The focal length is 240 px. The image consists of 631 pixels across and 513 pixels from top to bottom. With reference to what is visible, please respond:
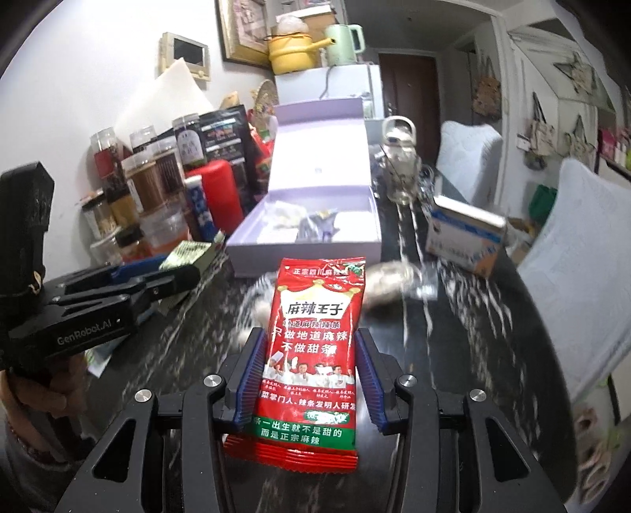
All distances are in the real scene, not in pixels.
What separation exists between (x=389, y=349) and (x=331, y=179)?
1.222ft

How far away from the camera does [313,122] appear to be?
0.534m

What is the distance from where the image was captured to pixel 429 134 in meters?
3.087

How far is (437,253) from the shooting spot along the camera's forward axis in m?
0.347

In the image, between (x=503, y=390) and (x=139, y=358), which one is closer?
(x=503, y=390)

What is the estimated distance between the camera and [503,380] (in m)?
0.171

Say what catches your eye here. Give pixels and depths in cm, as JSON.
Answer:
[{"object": "small carton", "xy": [465, 233], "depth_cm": 29.3}, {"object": "red snack packet", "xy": [314, 347], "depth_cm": 11.5}, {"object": "green packet", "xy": [187, 253], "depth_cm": 17.5}, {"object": "crumpled silvery wrapper", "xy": [398, 276], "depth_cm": 27.2}]

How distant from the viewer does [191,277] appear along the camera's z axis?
159mm

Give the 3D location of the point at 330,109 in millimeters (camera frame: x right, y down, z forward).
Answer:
(49, -397, 512)

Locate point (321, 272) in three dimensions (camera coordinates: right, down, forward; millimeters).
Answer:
(7, 2, 154)

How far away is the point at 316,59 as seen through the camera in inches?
34.58

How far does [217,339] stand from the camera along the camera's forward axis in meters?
0.273

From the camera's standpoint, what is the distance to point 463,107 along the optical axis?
2174 mm

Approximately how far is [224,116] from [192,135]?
129 mm

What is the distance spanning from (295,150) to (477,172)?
0.487 m

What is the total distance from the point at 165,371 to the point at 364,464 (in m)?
0.239

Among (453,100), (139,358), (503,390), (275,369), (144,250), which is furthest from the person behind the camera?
(453,100)

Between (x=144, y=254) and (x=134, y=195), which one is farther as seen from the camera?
(x=144, y=254)
